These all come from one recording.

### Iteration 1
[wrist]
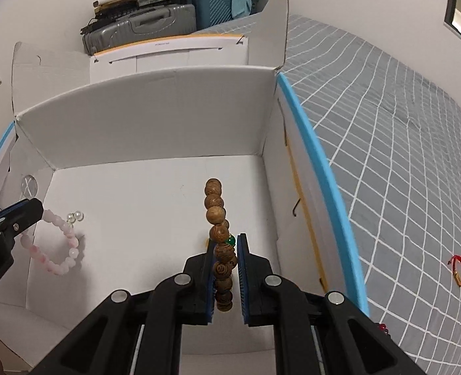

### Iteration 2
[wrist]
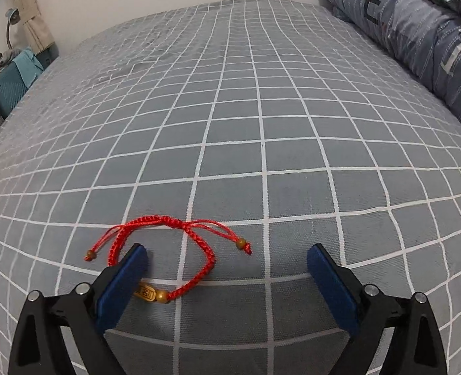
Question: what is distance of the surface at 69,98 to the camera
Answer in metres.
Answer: 0.34 m

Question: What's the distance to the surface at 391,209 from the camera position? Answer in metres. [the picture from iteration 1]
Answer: 0.22 m

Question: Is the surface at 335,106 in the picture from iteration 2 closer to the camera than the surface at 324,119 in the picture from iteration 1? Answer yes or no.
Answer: yes

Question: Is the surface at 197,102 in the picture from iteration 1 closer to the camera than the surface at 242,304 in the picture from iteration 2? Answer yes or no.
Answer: no

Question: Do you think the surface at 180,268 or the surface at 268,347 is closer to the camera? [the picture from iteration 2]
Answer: the surface at 268,347

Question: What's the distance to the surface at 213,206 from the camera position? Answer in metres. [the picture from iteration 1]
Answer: 0.09 m

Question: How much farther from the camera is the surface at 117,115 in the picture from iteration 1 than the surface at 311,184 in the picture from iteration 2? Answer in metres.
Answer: 0.05 m

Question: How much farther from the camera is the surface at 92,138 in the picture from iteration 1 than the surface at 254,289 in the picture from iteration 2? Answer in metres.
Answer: 0.11 m

